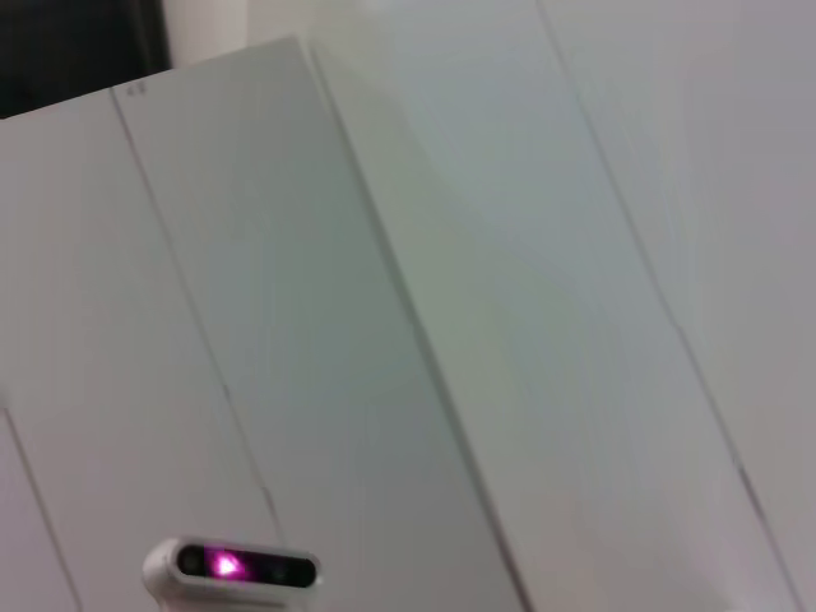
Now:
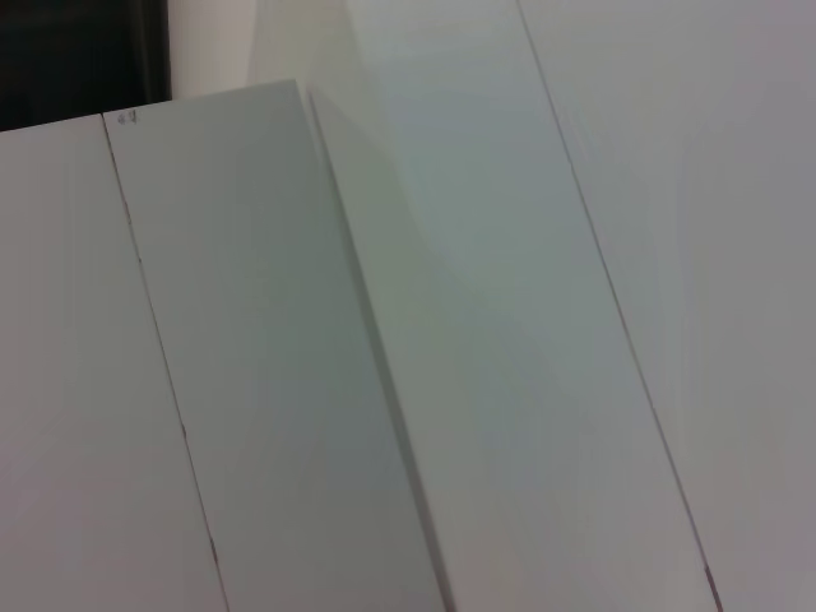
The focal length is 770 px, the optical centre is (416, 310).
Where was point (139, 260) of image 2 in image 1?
[163, 230]
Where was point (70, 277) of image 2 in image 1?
[99, 252]
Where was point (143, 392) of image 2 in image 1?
[181, 356]
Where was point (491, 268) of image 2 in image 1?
[509, 203]
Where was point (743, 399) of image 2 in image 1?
[763, 303]
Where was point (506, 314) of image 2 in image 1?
[527, 247]
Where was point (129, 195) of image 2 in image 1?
[146, 167]
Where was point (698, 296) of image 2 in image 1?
[713, 208]
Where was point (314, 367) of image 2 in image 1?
[343, 319]
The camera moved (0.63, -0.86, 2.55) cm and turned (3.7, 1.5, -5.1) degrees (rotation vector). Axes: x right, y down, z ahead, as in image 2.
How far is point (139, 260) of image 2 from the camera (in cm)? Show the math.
Match in image 1: (163, 230)
Lens distortion: small
Without the rotation = (163, 230) rotated by (-3.7, -1.5, 5.1) degrees = (148, 256)
Parallax in x = 148 - 139 = 9 px, too small to triangulate
Estimated depth ≈ 137.6 cm
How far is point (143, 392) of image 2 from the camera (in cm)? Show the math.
Match in image 1: (181, 356)
Lens distortion: small
Without the rotation = (181, 356) rotated by (-3.7, -1.5, 5.1) degrees = (152, 384)
Parallax in x = 152 - 143 = 9 px, too small to triangulate
Estimated depth ≈ 135.3 cm
